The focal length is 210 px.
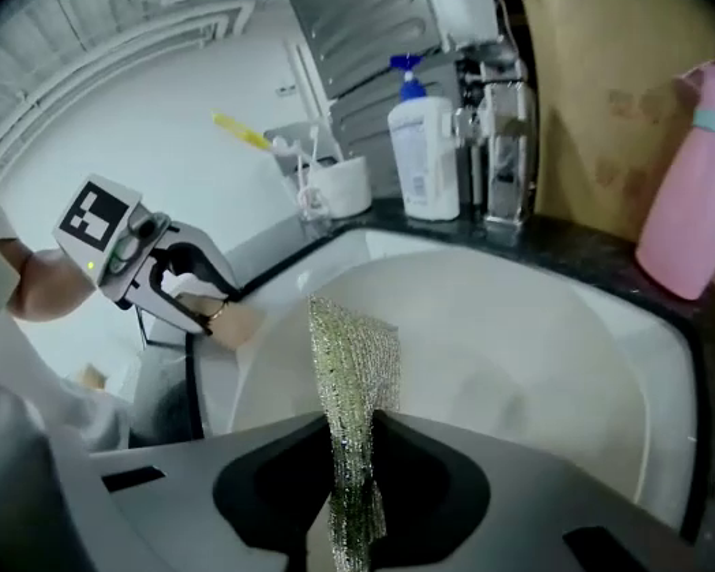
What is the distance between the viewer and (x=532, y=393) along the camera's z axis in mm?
135

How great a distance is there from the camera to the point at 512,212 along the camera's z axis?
19.6cm

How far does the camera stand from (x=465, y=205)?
274 millimetres

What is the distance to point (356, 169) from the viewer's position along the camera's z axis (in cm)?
33.3

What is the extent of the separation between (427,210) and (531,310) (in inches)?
6.83

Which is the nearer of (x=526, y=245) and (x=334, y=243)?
(x=526, y=245)

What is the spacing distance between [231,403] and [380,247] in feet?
0.969

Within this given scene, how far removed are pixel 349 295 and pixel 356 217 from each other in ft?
0.609

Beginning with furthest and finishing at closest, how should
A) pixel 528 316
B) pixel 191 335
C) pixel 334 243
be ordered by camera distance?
1. pixel 334 243
2. pixel 191 335
3. pixel 528 316

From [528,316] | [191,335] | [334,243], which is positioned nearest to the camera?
[528,316]

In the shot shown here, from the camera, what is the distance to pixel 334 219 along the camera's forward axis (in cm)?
38.6

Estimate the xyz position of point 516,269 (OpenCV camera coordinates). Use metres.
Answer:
(0.156, -0.019, 0.174)

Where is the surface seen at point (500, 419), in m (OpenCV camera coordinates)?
(0.128, 0.117, 0.139)

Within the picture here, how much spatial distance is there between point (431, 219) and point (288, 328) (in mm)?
223

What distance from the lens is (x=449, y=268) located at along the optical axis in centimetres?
21.8

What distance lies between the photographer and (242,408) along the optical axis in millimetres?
129

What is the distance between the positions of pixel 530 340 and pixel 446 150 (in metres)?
0.220

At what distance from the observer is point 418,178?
244 mm

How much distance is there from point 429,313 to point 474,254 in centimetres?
8.5

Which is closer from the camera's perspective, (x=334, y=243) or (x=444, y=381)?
(x=444, y=381)

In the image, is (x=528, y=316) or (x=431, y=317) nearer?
(x=528, y=316)

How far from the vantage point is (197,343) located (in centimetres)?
19.6

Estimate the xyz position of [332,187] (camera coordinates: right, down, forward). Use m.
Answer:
(-0.043, -0.168, 0.339)
